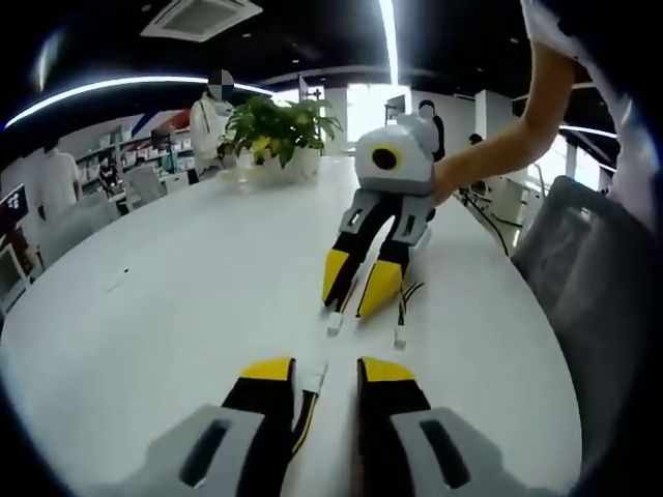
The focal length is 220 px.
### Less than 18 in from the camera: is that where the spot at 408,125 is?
Yes.

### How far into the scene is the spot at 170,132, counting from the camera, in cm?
Somewhere near 288.1 cm.

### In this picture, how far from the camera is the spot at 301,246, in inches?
About 11.8 in from the camera.

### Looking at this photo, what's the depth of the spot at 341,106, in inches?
The spot at 341,106 sits about 173.6 in away.

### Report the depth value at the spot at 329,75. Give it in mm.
Somewhere near 4050 mm.

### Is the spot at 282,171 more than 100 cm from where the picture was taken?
No.

